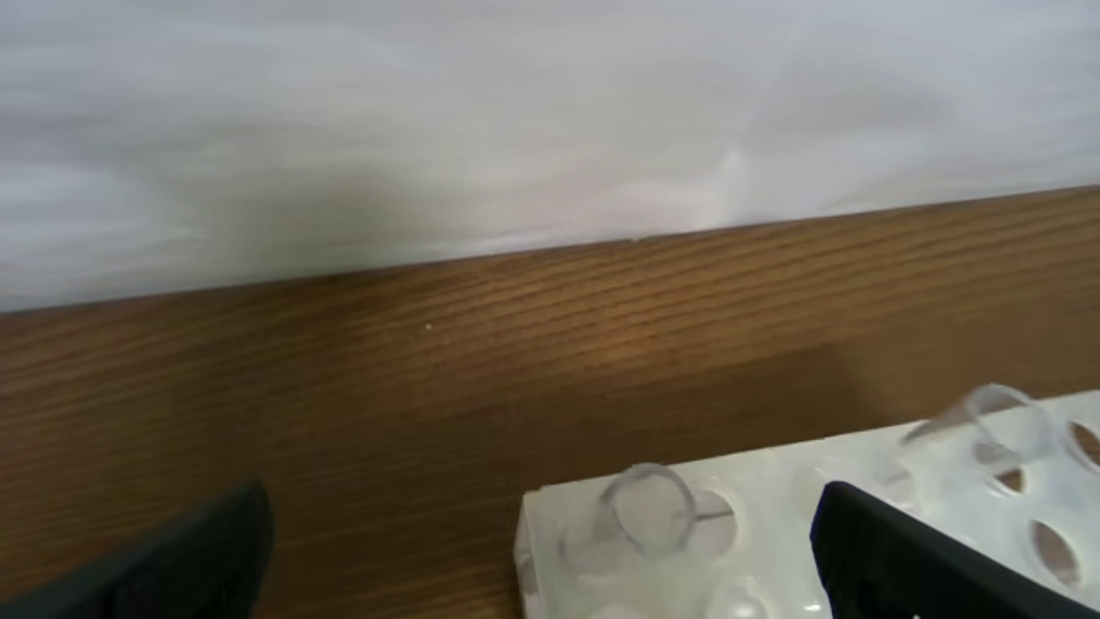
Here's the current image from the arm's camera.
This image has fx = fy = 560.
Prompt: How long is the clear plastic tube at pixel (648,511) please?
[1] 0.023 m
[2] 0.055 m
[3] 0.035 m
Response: [3] 0.035 m

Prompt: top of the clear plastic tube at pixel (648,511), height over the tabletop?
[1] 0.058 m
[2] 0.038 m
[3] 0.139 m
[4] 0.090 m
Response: [4] 0.090 m

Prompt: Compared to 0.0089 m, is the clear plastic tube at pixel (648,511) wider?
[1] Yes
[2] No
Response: [1] Yes

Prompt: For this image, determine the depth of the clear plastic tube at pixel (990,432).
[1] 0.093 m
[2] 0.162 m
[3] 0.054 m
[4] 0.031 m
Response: [2] 0.162 m

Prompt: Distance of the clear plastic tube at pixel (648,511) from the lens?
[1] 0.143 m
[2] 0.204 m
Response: [1] 0.143 m

